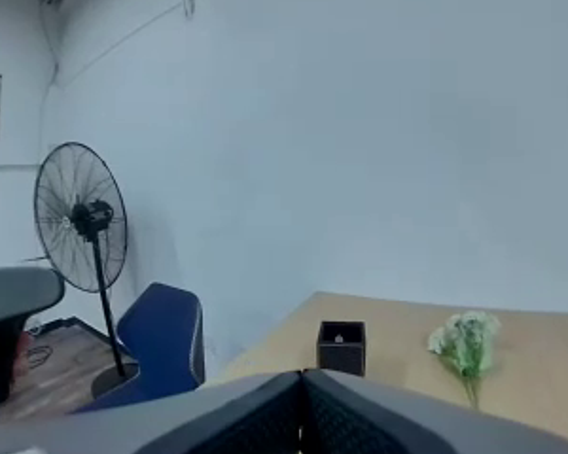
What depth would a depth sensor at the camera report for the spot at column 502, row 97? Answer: Maybe 670 millimeters.
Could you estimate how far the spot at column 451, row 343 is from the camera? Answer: The depth is 543 millimeters.
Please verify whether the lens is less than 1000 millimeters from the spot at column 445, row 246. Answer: Yes
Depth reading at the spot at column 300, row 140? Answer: About 1005 millimeters from the camera.
